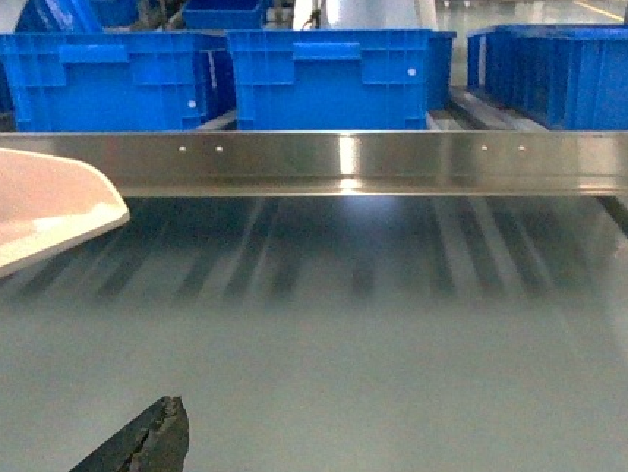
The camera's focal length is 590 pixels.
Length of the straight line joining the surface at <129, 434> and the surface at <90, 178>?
0.28 m

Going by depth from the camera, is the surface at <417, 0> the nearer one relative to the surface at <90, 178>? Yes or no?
No

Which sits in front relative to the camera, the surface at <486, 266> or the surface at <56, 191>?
The surface at <56, 191>

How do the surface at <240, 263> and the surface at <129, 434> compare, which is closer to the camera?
The surface at <129, 434>

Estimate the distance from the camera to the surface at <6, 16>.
1.35 m

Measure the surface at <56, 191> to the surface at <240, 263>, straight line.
1.00 m

